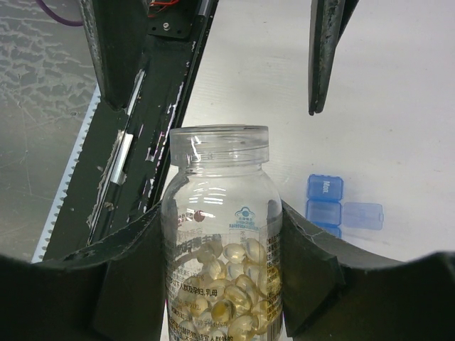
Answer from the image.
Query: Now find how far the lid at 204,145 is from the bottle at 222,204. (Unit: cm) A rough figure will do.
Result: Best guess: 2 centimeters.
